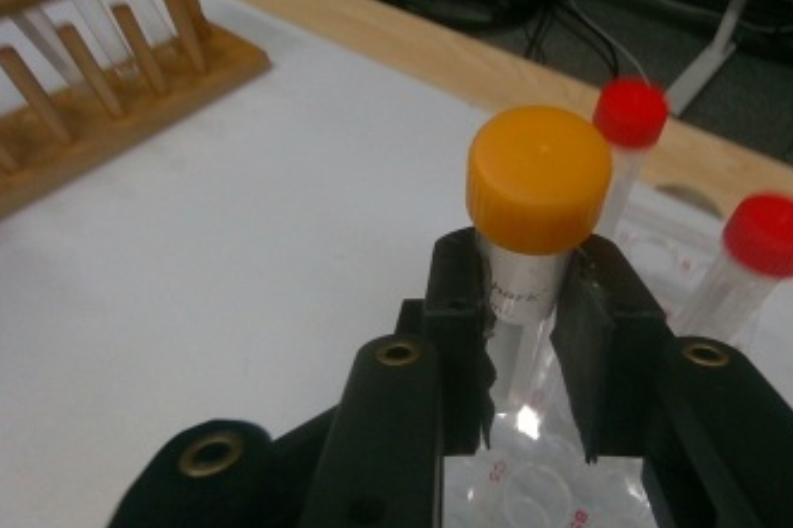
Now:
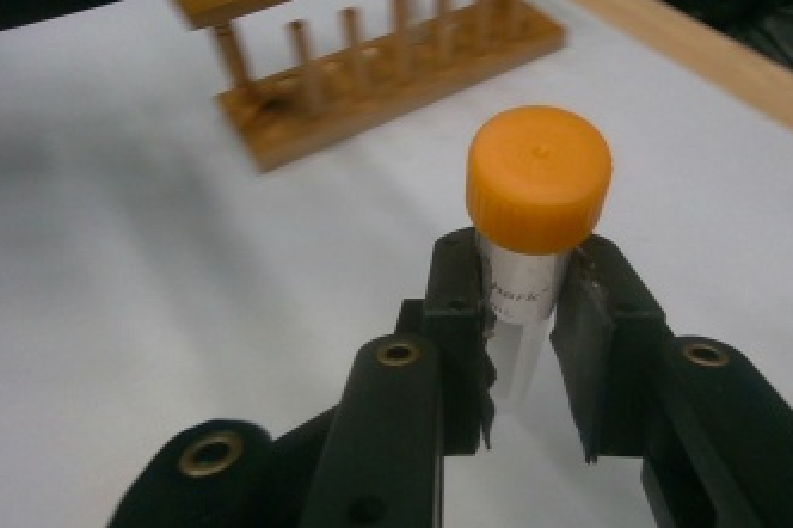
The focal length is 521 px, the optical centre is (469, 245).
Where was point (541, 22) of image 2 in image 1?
[236, 48]
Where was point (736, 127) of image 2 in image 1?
[443, 121]
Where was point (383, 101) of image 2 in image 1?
[43, 168]
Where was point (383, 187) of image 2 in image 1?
[48, 265]
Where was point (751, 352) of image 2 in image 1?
hidden
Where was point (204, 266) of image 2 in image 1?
out of view
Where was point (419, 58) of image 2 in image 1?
[90, 111]
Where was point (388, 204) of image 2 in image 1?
[52, 283]
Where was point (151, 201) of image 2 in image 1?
out of view
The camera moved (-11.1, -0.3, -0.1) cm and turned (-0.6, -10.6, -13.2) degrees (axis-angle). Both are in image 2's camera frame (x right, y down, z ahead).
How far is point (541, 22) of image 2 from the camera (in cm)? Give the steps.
Same point in image 1: (236, 48)
Lens distortion: small
Without the rotation = (236, 48) rotated by (0.6, 10.6, 13.2) degrees = (390, 18)
Shift in x = 390 − 541 = -151 px
Pixels from centre = 390 − 469 = -79 px
Depth = (focal length × move right − pixels from centre × move ahead) / shift = (521 × (-11.1) − (-79) × (-0.1)) / (-151) = (-5783.1 − 7.9) / (-151) = -5791 / (-151) = 38.4 cm
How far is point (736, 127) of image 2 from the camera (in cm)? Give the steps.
Same point in image 1: (443, 121)
Lens distortion: small
Without the rotation = (443, 121) rotated by (0.6, 10.6, 13.2) degrees = (569, 122)
Shift in x = 569 − 736 = -167 px
Pixels from centre = 569 − 469 = 100 px
Depth = (focal length × move right − pixels from centre × move ahead) / shift = (521 × (-11.1) − 100 × (-0.1)) / (-167) = (-5783.1 − (-10)) / (-167) = -5773.1 / (-167) = 34.6 cm
